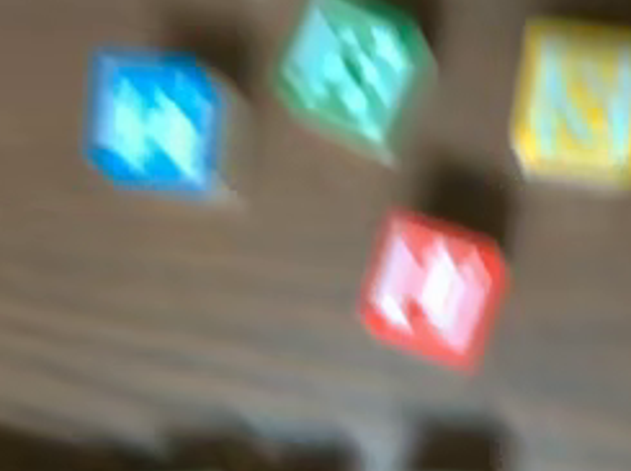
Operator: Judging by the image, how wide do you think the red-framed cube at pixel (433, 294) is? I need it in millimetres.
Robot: 33 millimetres.
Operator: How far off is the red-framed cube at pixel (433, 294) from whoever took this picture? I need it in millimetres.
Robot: 212 millimetres.
